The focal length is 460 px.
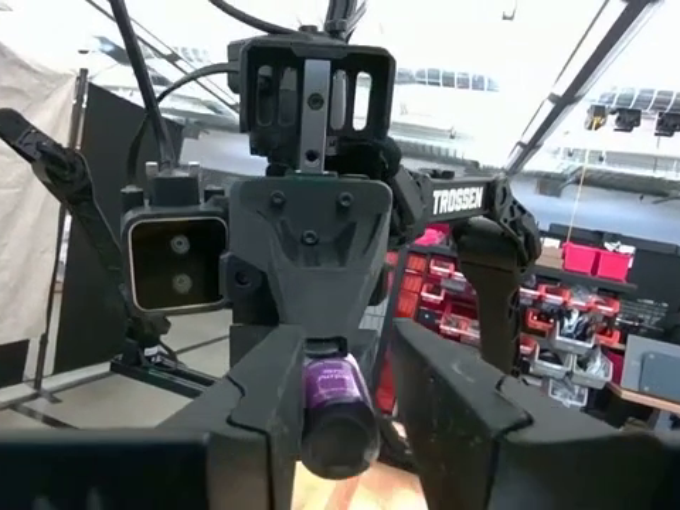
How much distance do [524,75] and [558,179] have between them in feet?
5.060

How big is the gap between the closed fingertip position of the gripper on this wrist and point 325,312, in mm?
26

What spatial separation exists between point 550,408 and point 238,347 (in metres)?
0.135

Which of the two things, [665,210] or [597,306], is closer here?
[597,306]

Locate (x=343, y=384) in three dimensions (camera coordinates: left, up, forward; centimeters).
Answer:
(-0.1, -3.0, 10.7)

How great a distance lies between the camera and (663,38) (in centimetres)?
307.8

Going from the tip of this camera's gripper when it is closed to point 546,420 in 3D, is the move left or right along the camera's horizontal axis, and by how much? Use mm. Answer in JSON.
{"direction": "right", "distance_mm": 26}

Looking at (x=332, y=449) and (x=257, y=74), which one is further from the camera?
(x=257, y=74)

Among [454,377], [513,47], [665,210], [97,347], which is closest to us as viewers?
[454,377]

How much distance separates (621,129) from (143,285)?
464.4cm

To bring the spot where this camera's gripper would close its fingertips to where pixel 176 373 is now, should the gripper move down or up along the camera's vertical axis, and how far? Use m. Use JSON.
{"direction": "down", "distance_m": 0.189}

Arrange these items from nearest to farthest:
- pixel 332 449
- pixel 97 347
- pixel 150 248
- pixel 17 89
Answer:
pixel 332 449 → pixel 150 248 → pixel 17 89 → pixel 97 347

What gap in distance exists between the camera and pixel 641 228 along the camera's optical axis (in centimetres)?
438.6

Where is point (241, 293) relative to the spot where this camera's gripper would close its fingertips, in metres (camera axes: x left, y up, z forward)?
(0.042, 0.003, 0.072)

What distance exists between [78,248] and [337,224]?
260.4 cm

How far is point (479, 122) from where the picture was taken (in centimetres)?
429.9

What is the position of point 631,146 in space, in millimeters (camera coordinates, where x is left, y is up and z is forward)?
(-2554, 955, 4218)

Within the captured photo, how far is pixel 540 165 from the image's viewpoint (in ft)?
15.335

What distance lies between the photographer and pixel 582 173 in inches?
178.32

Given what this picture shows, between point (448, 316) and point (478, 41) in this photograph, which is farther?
point (478, 41)

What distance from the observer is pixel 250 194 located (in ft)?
0.527

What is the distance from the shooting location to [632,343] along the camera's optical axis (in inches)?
78.98

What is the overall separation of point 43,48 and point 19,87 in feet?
0.767

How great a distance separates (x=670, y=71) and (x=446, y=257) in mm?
2391

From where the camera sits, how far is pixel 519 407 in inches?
2.61

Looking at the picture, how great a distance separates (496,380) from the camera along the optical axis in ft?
0.246

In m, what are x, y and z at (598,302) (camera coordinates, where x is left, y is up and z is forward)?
(-1.108, -0.205, 2.050)
